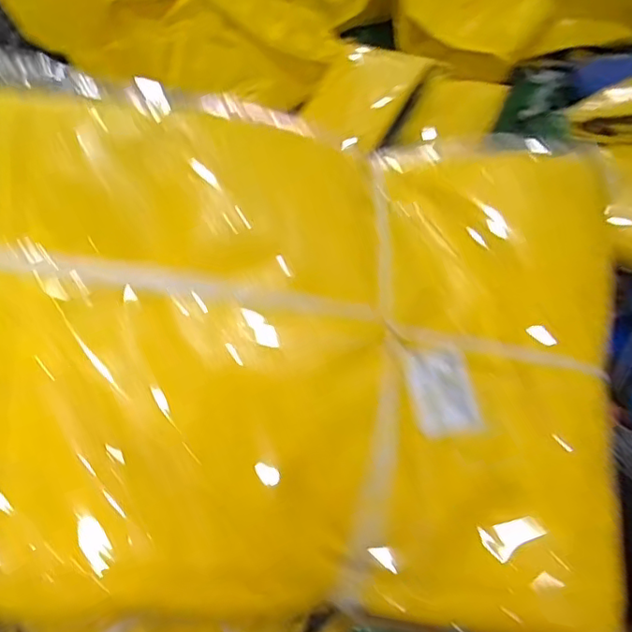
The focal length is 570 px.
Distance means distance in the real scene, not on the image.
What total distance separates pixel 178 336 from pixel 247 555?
0.101 m

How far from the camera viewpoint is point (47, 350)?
22.1 cm

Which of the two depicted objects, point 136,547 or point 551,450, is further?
point 551,450

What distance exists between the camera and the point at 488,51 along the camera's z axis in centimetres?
144.4

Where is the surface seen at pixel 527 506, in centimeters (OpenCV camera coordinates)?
(9.2, 8.6, 26.0)

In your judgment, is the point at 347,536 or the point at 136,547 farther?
the point at 347,536

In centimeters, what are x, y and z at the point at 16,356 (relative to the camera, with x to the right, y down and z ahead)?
(-12.5, 1.7, 21.9)

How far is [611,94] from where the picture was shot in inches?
45.81

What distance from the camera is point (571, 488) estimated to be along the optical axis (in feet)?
0.869

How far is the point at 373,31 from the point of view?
6.040 ft

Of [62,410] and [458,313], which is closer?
[62,410]

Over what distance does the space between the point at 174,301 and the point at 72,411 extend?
6.4 cm

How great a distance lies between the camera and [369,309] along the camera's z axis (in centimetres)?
26.4

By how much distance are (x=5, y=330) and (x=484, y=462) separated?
0.716 ft

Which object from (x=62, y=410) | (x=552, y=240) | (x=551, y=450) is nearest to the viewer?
(x=62, y=410)

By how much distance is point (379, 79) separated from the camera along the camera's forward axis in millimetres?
1356

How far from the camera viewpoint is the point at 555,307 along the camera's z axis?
0.952ft

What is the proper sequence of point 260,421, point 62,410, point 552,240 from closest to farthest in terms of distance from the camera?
point 62,410
point 260,421
point 552,240

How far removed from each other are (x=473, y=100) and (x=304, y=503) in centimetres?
115.7

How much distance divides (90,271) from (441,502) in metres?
0.185

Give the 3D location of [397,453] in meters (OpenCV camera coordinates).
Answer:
(0.035, 0.063, 0.255)

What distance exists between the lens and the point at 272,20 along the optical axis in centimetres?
134.4
